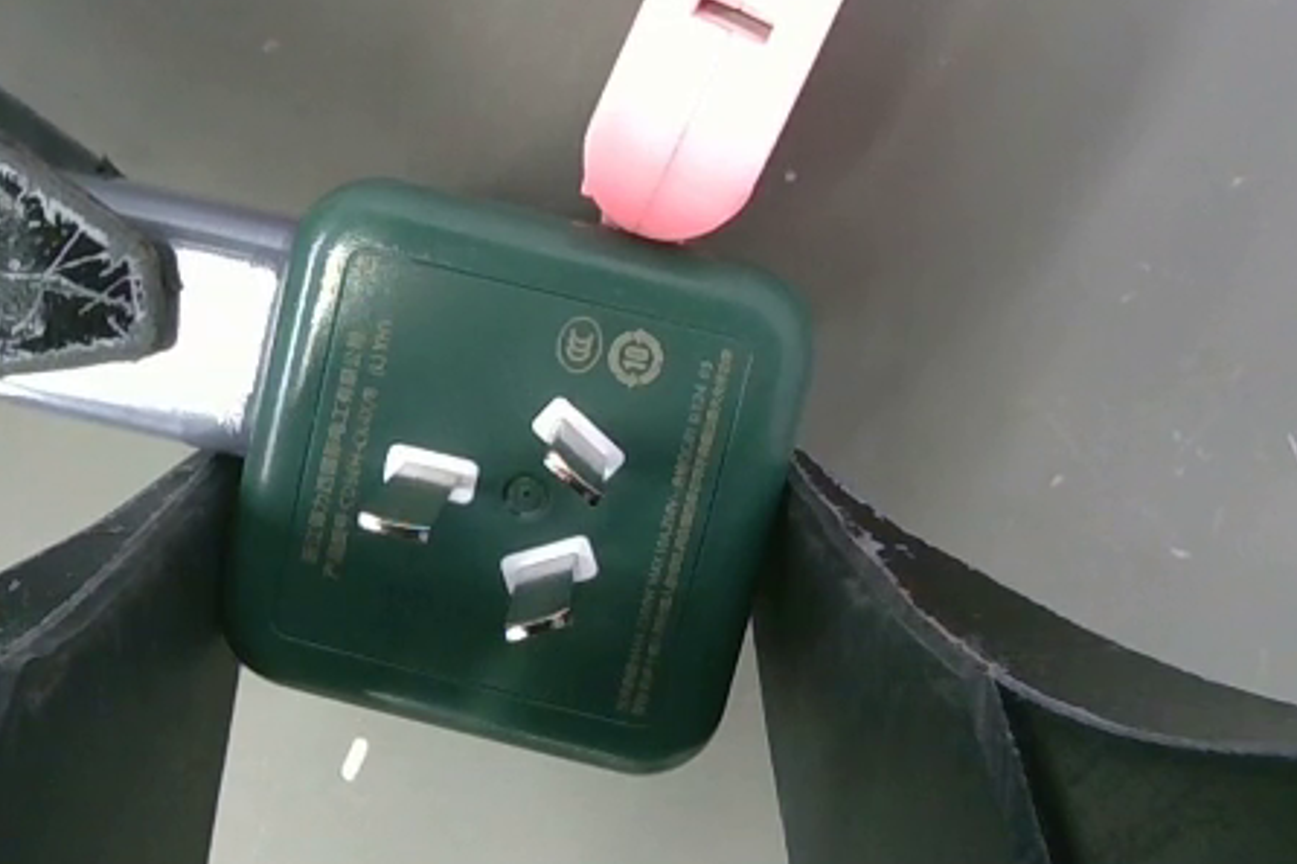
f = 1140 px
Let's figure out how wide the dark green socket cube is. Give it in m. The dark green socket cube: about 0.056m.
